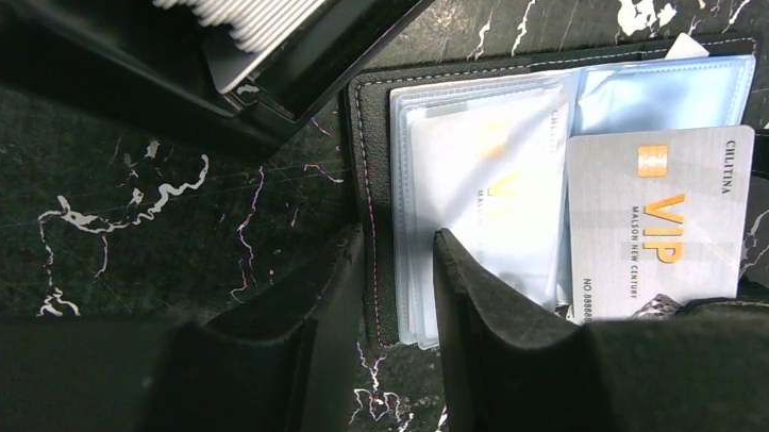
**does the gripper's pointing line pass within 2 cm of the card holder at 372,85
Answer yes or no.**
No

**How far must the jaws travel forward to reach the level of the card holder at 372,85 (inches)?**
Roughly 1.0 in

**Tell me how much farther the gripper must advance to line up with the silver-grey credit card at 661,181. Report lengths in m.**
Roughly 0.013 m

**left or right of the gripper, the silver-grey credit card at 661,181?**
Right

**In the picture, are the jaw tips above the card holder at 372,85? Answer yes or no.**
No

